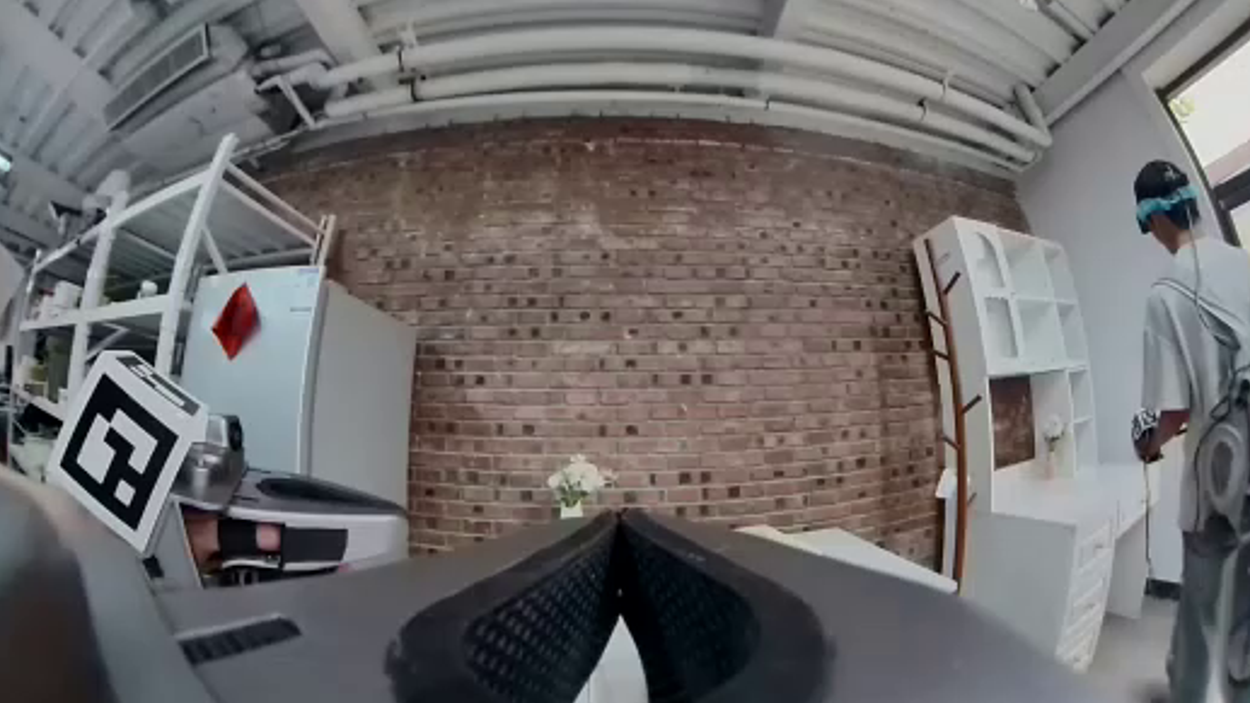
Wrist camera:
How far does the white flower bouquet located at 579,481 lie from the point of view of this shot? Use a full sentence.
In this image, the depth of the white flower bouquet located at 579,481 is roughly 0.972 meters.
